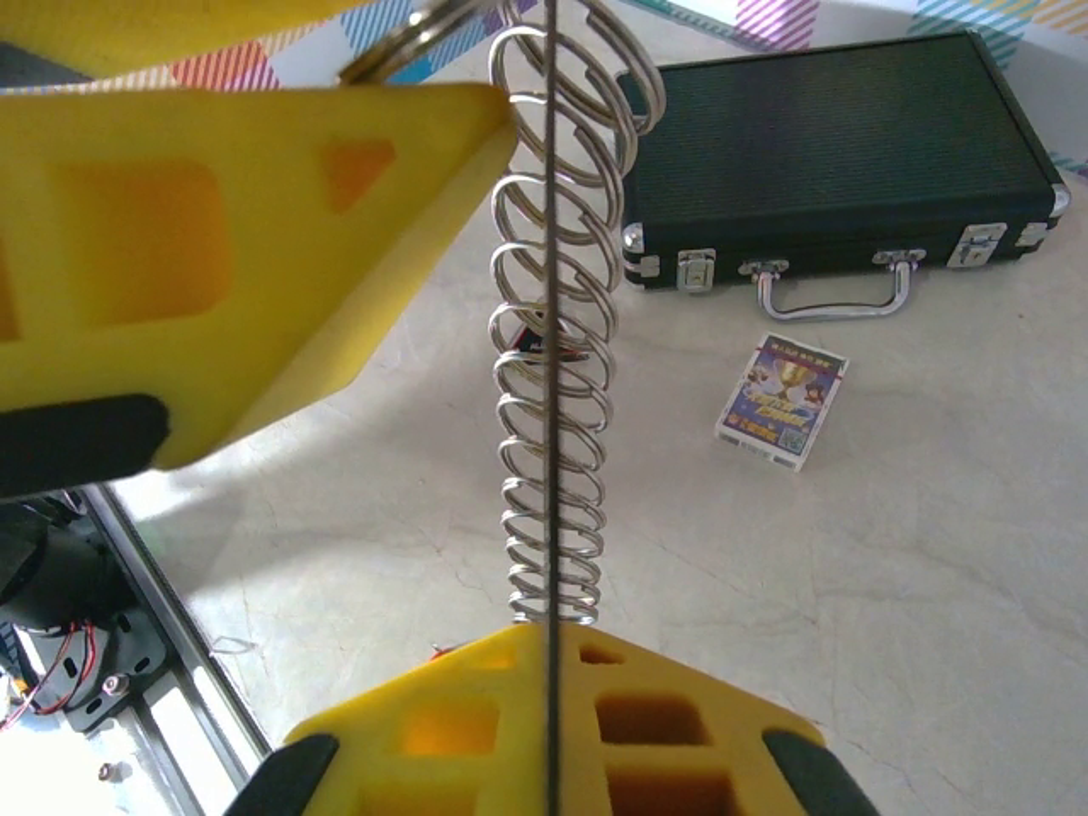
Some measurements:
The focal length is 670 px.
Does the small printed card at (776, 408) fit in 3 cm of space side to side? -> no
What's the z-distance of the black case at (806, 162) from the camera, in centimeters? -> 48.7
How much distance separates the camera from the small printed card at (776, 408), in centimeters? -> 44.3
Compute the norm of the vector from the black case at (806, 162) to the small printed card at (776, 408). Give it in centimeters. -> 19.0
